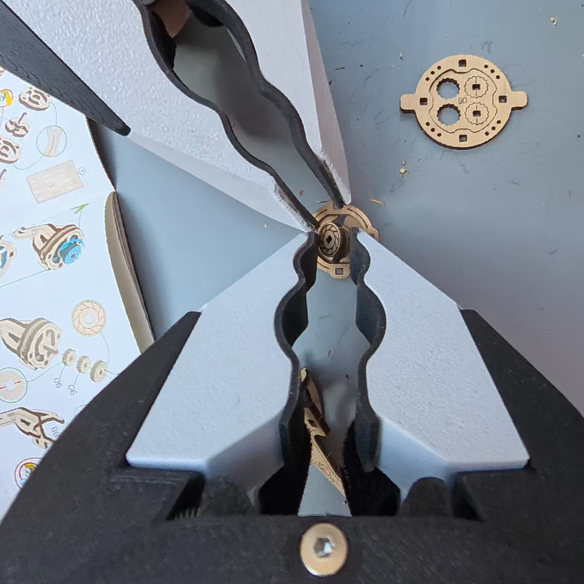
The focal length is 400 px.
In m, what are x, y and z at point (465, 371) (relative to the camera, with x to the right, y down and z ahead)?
(0.035, 0.015, 0.077)

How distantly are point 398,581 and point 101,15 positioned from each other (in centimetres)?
13.7

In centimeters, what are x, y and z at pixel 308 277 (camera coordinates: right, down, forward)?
(0.6, -0.5, 12.3)

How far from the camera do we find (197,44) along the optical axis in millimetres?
192

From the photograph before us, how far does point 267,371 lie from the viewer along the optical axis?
82 mm

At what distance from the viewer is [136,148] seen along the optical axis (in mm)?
196

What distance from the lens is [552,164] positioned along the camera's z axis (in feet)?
0.502

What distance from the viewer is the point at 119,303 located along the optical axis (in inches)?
6.91

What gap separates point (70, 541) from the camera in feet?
0.199

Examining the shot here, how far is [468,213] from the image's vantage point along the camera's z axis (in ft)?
0.525

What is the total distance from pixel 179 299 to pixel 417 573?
0.156m

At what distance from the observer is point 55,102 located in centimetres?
20.0

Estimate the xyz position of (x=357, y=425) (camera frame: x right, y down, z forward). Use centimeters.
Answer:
(1.3, 2.5, 7.7)

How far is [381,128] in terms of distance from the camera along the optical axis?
17.0cm
